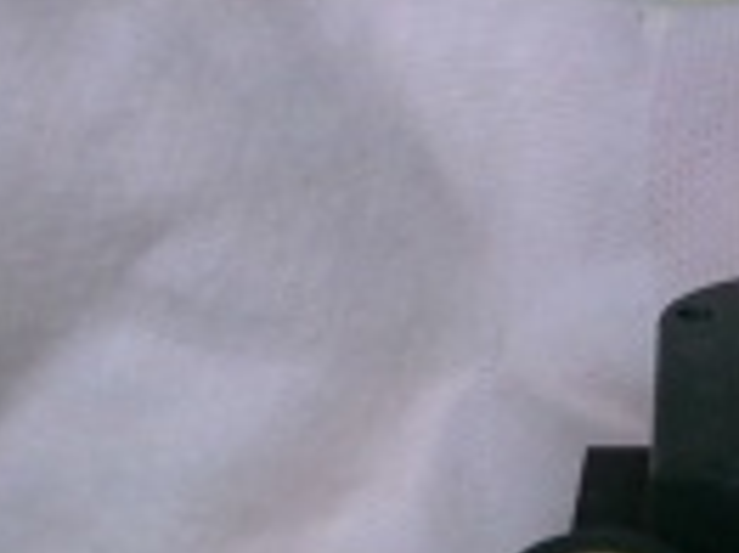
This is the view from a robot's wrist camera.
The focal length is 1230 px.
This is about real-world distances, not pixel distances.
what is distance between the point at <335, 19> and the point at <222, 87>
~1.5 centimetres
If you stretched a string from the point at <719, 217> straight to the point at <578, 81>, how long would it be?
~2.4 centimetres
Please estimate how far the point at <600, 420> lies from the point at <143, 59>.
~7.4 centimetres
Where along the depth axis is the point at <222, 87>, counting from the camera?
~13.9 centimetres
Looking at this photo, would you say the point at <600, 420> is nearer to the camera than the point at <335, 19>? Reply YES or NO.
YES
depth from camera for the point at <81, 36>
~14.8 centimetres
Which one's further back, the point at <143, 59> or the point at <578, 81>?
the point at <143, 59>
